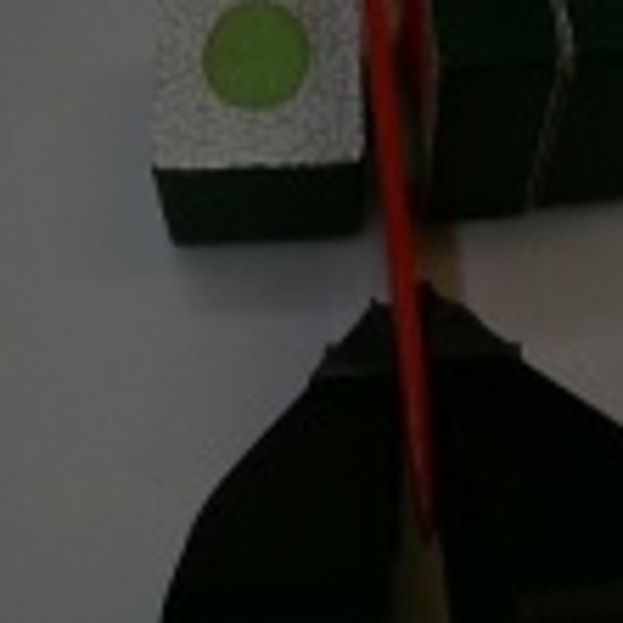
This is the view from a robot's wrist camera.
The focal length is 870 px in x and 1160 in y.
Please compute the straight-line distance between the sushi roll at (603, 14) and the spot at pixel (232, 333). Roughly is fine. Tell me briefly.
approx 74mm
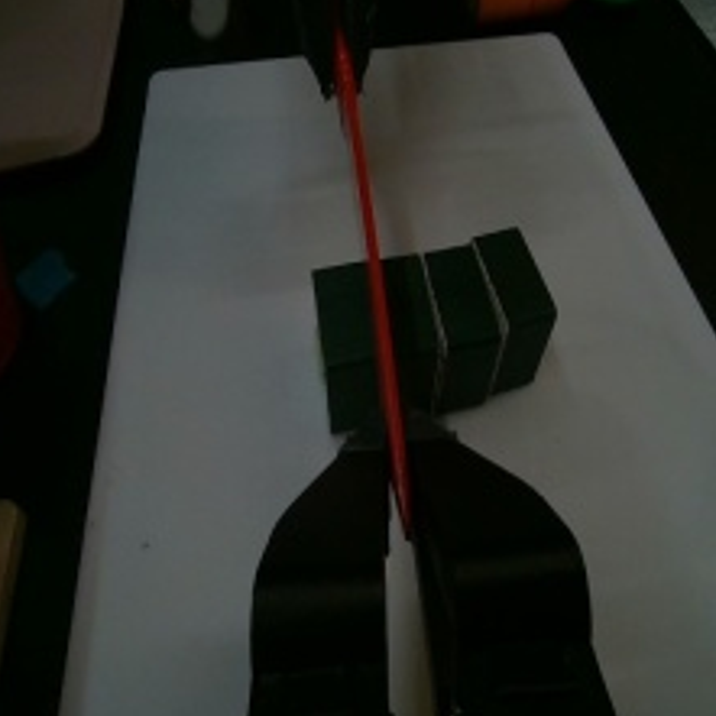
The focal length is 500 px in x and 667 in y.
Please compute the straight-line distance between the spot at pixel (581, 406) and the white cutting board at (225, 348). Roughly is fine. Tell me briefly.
approx 159mm
